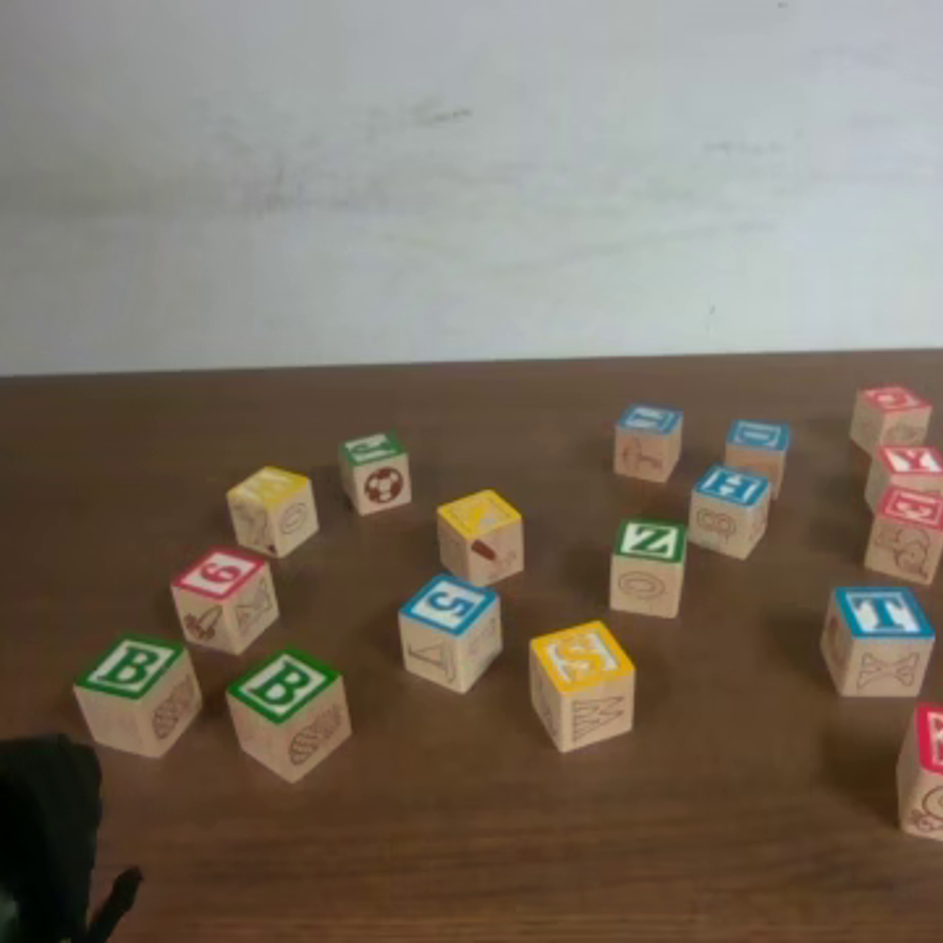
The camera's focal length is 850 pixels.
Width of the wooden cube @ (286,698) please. 0.044 m.
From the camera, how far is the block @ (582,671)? 0.303 m.
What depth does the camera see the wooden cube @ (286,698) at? 0.295 m.
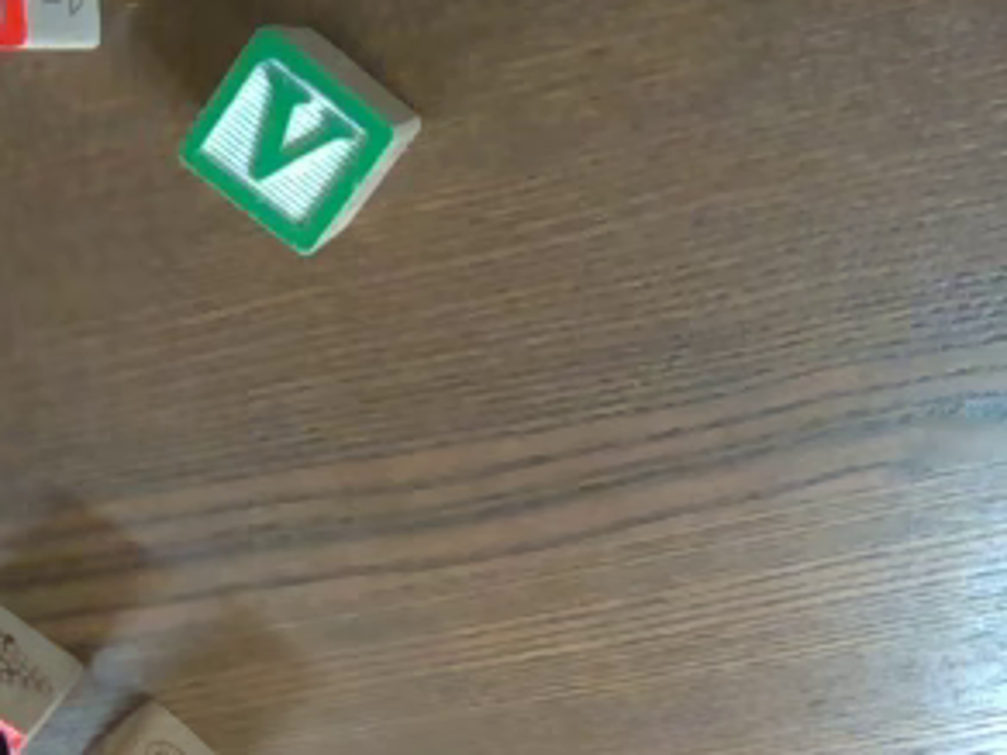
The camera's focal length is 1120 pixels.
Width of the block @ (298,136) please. 0.033 m.
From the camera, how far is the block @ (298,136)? 0.202 m.
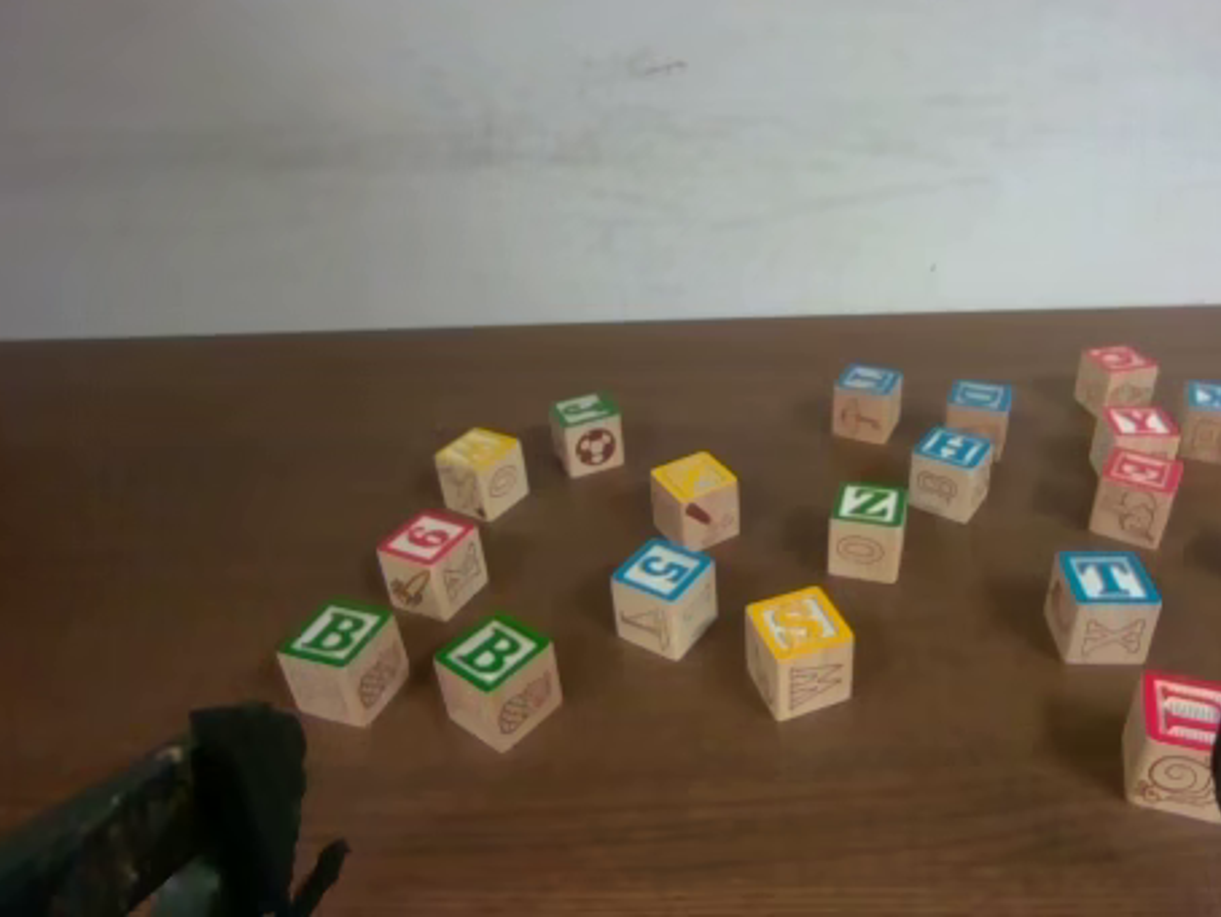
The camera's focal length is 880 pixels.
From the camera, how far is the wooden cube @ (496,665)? 0.295 m.
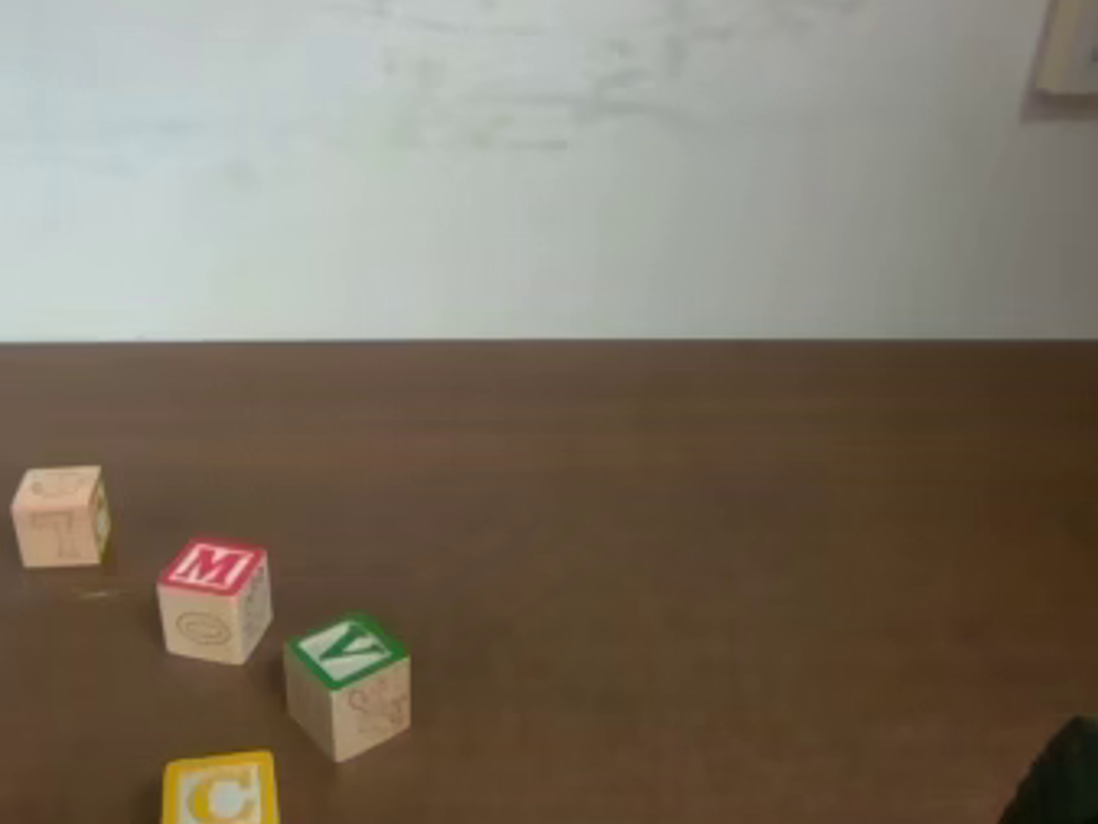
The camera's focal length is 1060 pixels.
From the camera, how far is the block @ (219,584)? 0.368 m.
